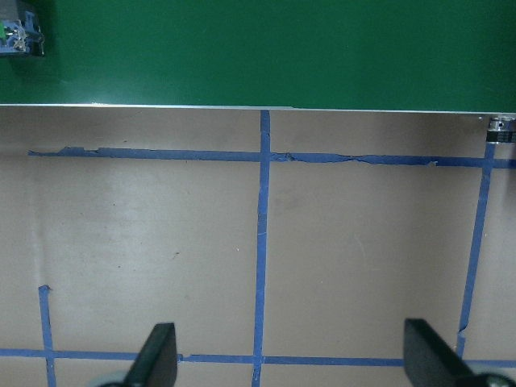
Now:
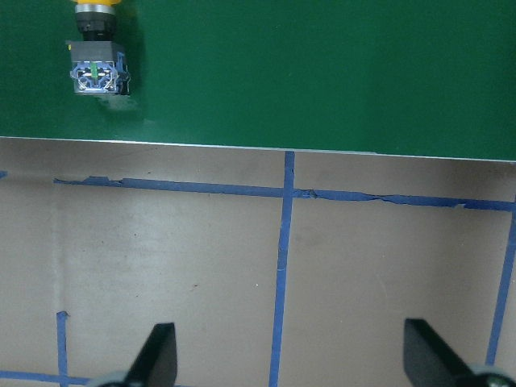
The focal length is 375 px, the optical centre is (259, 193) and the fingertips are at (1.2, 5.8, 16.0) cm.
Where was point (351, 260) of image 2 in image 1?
[329, 221]
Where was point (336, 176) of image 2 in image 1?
[312, 139]
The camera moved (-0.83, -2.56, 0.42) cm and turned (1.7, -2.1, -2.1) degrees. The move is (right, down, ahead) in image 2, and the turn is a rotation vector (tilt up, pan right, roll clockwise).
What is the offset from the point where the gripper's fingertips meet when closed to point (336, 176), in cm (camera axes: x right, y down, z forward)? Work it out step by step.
Match in image 1: (312, 139)
Lens distortion: small
Corrected for the turn = (312, 139) rotated by (-1.7, 2.1, 2.1) degrees = (328, 152)
Parallax in y = 152 - 176 = -24 px
Pixels from centre = 152 - 193 = -41 px
Depth = (focal length × move down - pixels from centre × move ahead) / parallax = (375 × (-2.56) - (-41) × 0.42) / (-24) = (-960 - (-17.22)) / (-24) = -942.78 / (-24) = 39.3 cm
Right of the camera = (x - centre x) × depth / focal length = (336 - 259) × 39.3 / 375 = 8.1 cm
Down from the camera = (y - centre y) × depth / focal length = (176 - 193) × 39.3 / 375 = -1.8 cm
From the fingertips = (right, down, depth) - fingertips = (8.1, -1.8, 39.3) - (1.2, 5.8, 16.0) = (6.9, -7.6, 23.3) cm
If I closed now, would that point be between the fingertips? no
